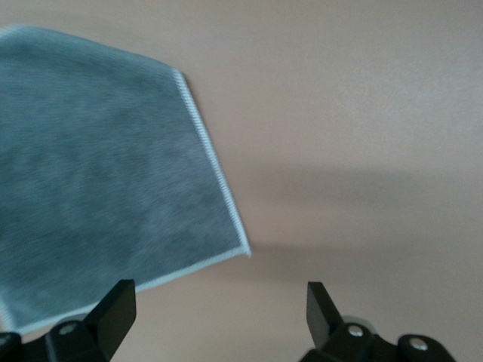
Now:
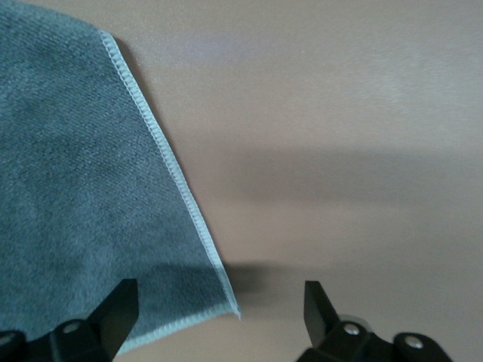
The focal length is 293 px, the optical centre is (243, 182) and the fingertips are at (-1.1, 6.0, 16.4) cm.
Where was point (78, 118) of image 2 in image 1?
[153, 121]
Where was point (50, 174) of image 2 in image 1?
[132, 156]
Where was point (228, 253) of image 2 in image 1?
[245, 213]
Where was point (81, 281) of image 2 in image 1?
[146, 228]
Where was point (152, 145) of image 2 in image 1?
[198, 139]
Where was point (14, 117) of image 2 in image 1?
[112, 119]
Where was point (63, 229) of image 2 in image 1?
[136, 192]
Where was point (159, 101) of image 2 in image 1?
[206, 112]
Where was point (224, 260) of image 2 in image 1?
[241, 217]
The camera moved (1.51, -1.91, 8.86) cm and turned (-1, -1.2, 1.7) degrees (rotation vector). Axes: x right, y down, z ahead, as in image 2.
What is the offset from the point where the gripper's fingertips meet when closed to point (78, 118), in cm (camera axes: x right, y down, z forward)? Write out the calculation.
Match in image 1: (153, 121)
Lens distortion: small
Corrected for the turn = (153, 121) rotated by (1, 1.2, -1.7) degrees = (158, 119)
Disparity in x = 158 - 78 = 80 px
Pixels from centre = 158 - 243 = -85 px
Depth = (focal length · move right - pixels from centre · move ahead) / disparity = (293 · 1.51 - (-85) · 8.86) / 80 = (442.43 - (-753.1)) / 80 = 1195.53 / 80 = 14.9 cm
Right of the camera ≈ -8.5 cm
Down from the camera ≈ -3.3 cm
From the fingertips = (right, down, depth) - fingertips = (-8.5, -3.3, 14.9) - (-1.1, 6.0, 16.4) = (-7.4, -9.3, -1.5) cm
Between the fingers? no
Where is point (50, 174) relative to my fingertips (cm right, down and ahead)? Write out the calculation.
Match in image 1: (132, 156)
Lens distortion: small
Corrected for the turn = (132, 156) rotated by (1, 1.2, -1.7) degrees = (138, 154)
Disparity in x = 138 - 50 = 88 px
Pixels from centre = 138 - 243 = -105 px
Depth = (focal length · move right - pixels from centre · move ahead) / disparity = (293 · 1.51 - (-105) · 8.86) / 88 = (442.43 - (-930.3)) / 88 = 1372.73 / 88 = 15.6 cm
Right of the camera = (x - centre x) · depth / focal length = (50 - 243) · 15.6 / 293 = -10.3 cm
Down from the camera = (y - centre y) · depth / focal length = (174 - 182) · 15.6 / 293 = -0.4 cm
From the fingertips = (right, down, depth) - fingertips = (-10.3, -0.4, 15.6) - (-1.1, 6.0, 16.4) = (-9.2, -6.4, -0.8) cm
Between the fingers? no
